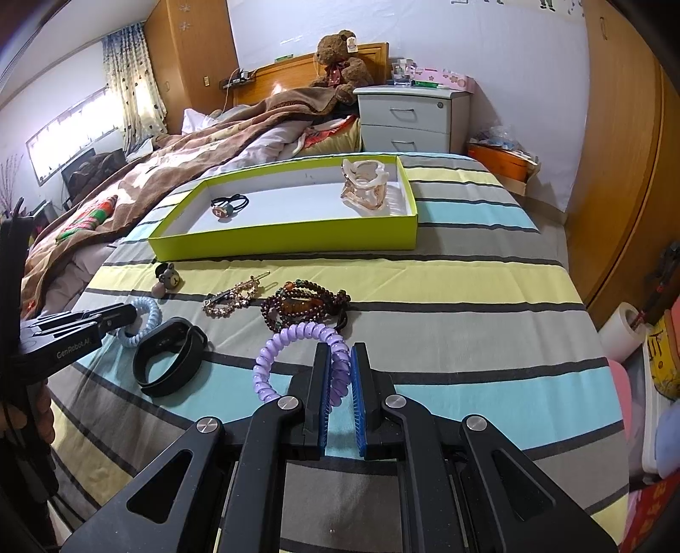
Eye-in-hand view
Input: How far into the scene is the green box at 289,240, counting from the camera? A rough figure will do. Write numbers in words.
Output: Two hundred fifteen millimetres
Input: Which of the surface at 359,137 and the surface at 377,355 is the camera farther from?
Output: The surface at 359,137
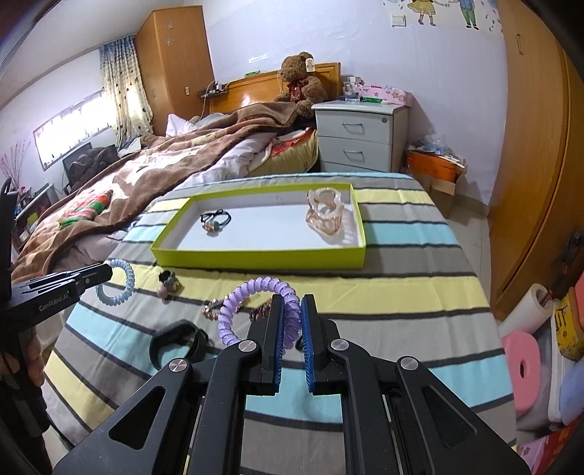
Input: How far into the scene is the surface at 180,311, counting from the camera? A rough figure will do. Write numbers in words.
Output: Two hundred twenty-six millimetres
Input: Which of the surface at 384,202 and the surface at 125,395 is the camera farther from?
Output: The surface at 384,202
